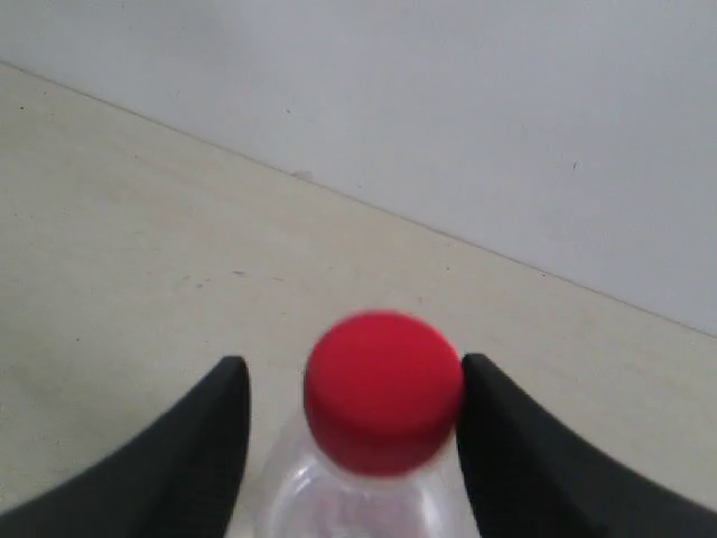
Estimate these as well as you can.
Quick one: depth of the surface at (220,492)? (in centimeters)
about 9.5 centimeters
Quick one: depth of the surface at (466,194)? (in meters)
about 0.408 meters
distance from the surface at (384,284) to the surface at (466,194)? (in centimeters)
about 9.0 centimeters
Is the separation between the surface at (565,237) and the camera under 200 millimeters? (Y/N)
N
